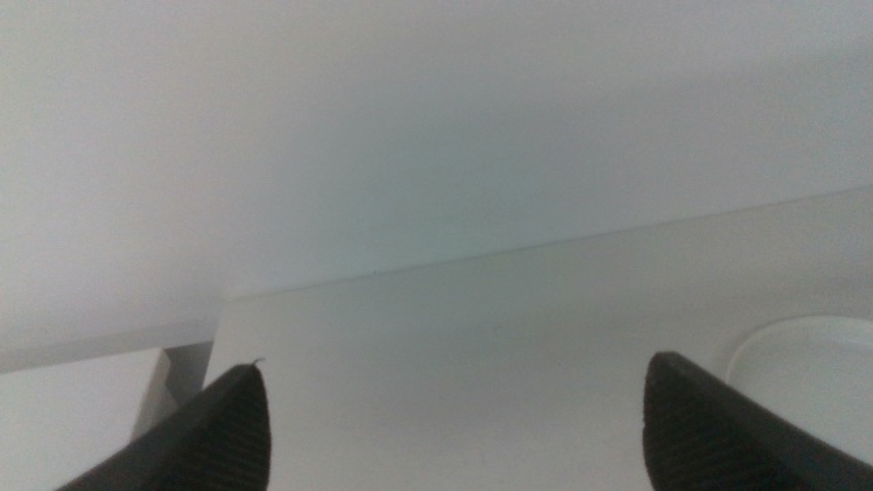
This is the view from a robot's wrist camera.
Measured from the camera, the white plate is 510 mm away.
